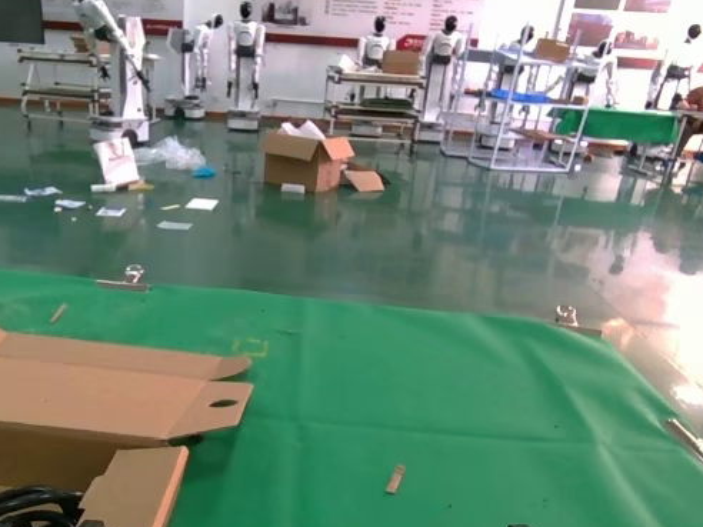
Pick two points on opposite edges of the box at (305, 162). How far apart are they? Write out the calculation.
Actual size ≈ 55.1 cm
Edge pixels: (266, 159), (340, 166)
Size in pixels = √((340 - 266)² + (166 - 159)²) = 74 px
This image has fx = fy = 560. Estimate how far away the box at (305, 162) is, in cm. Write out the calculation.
Depth = focal length · actual size / size in pixels = 560 · 55.1 / 74 = 417.0 cm
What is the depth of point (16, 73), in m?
5.757
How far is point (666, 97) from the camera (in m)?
4.999
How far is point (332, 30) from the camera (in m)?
5.476
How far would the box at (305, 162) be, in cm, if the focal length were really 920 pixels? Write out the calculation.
Depth = focal length · actual size / size in pixels = 920 · 55.1 / 74 = 685.0 cm
